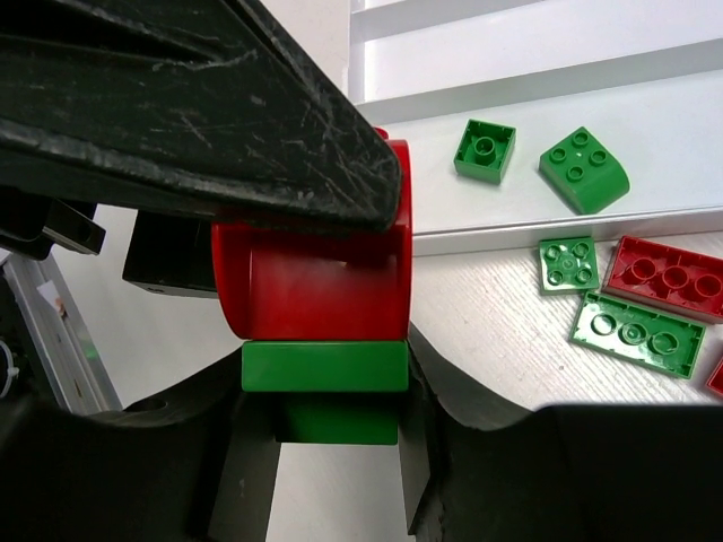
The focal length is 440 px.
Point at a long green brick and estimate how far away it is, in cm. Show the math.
Position in the image: (275, 366)
Endpoints: (242, 366), (407, 366)
Apparent size = 407 - 242 = 165 px
Actual size ≈ 3.4 cm
Distance from the camera = focal length × actual size / apparent size = 440 × 3.4 / 165 = 9.1 cm
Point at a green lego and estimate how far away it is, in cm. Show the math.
Position in the image: (578, 166)
Endpoints: (559, 144), (610, 202)
Apparent size = √((610 - 559)² + (202 - 144)²) = 77 px
Actual size ≈ 4.9 cm
Distance from the camera = focal length × actual size / apparent size = 440 × 4.9 / 77 = 28.0 cm
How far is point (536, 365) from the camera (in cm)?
28.0
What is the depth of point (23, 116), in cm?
5.8
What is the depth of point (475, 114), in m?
0.32
